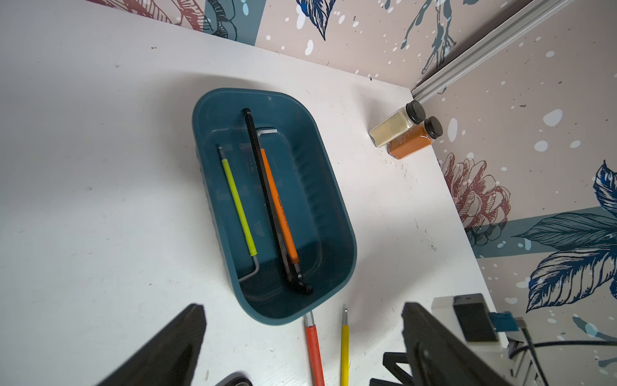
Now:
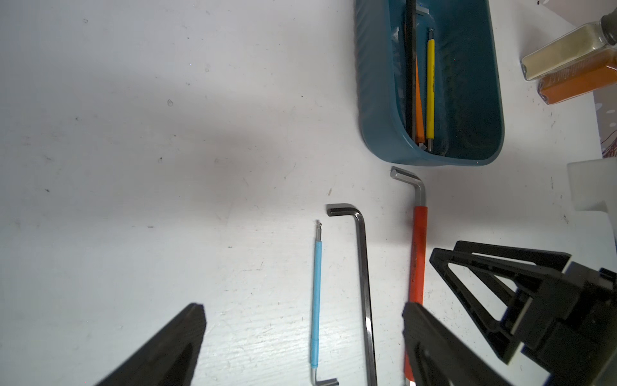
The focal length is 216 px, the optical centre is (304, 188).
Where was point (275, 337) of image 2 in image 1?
out of view
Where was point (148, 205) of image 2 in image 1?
out of view
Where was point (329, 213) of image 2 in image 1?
out of view
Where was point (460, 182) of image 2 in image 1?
hidden
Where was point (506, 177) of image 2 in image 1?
[381, 240]
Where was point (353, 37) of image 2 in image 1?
[203, 185]
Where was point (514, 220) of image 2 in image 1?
[397, 275]
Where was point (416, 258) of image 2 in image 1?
[317, 383]
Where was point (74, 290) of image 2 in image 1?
out of view
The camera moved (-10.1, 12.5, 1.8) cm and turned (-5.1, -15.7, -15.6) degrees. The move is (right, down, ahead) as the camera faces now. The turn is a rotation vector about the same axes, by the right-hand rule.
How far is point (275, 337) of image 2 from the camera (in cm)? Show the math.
Match in image 1: out of view, so can't triangulate
Estimated depth ≈ 19.7 cm
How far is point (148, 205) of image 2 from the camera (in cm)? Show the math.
Match in image 1: out of view, so can't triangulate
Estimated depth ≈ 17.5 cm
